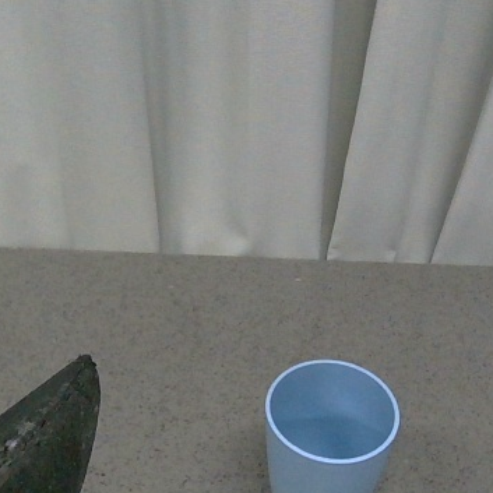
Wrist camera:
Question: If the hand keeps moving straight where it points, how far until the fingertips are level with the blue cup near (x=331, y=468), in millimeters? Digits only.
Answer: 129

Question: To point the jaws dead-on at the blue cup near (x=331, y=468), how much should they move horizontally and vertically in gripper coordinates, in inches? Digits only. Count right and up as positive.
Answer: [0.8, -6.7]

